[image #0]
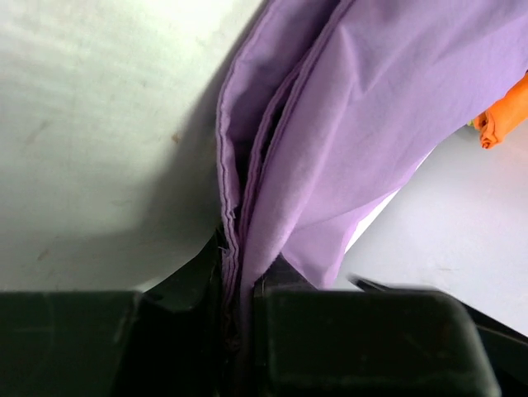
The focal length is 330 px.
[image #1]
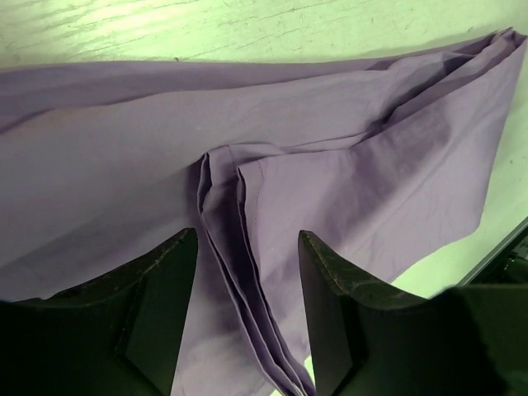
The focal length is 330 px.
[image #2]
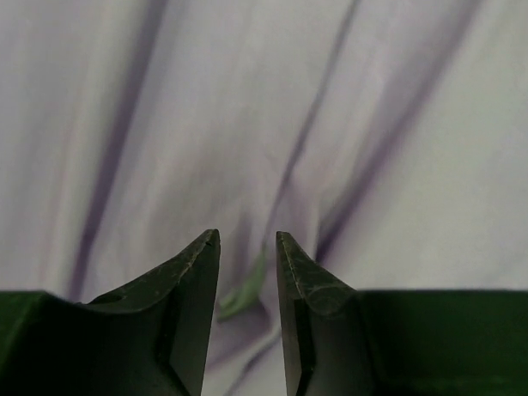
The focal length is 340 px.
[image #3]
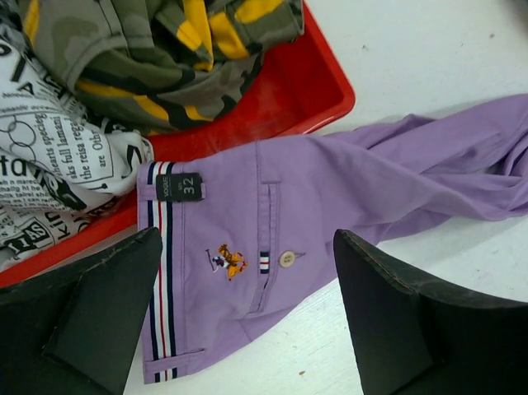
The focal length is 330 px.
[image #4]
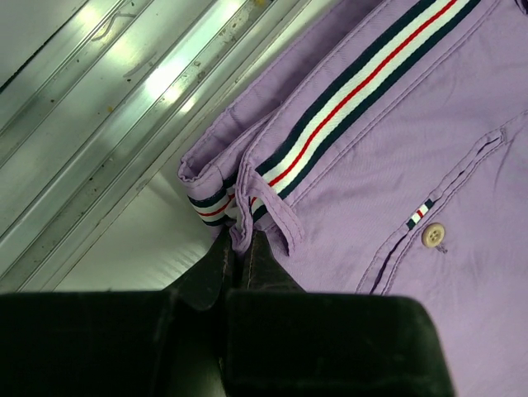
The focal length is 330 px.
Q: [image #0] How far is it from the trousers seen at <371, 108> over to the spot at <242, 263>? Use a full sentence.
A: In the real scene, the trousers seen at <371, 108> and the spot at <242, 263> are separated by 8.4 cm, point to point.
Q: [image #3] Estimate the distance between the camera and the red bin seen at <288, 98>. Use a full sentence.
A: The red bin seen at <288, 98> sits 38.8 cm from the camera.
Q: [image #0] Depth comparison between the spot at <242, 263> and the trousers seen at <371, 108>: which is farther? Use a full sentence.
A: Of the spot at <242, 263> and the trousers seen at <371, 108>, the one with the larger depth is the trousers seen at <371, 108>.
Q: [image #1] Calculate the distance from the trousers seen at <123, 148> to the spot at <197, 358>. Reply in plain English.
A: Straight-line distance, the trousers seen at <123, 148> to the spot at <197, 358>: 14.2 cm.
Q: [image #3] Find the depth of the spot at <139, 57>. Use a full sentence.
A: Measured from the camera, the spot at <139, 57> is 24.5 cm away.
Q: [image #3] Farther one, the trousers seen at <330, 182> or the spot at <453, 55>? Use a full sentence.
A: Of the trousers seen at <330, 182> and the spot at <453, 55>, the more distant from the viewpoint is the spot at <453, 55>.
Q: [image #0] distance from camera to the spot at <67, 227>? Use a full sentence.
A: Relative to the camera, the spot at <67, 227> sits at a depth of 7.8 cm.
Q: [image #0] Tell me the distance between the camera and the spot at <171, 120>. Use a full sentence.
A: The range from the camera to the spot at <171, 120> is 8.0 cm.
